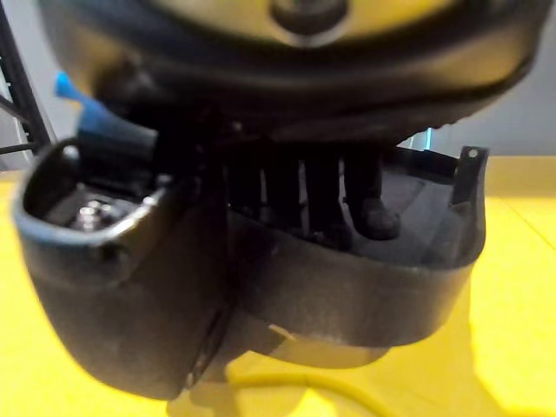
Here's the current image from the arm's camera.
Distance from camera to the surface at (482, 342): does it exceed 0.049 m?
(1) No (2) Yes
(2) Yes

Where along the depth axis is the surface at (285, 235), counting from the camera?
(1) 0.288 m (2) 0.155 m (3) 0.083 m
(3) 0.083 m

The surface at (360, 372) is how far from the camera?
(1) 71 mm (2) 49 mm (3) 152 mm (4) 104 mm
(4) 104 mm

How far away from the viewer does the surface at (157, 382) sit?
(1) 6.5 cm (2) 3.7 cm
(1) 6.5 cm

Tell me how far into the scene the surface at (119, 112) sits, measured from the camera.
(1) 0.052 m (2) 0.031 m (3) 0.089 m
(1) 0.052 m

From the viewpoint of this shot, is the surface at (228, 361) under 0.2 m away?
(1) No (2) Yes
(2) Yes

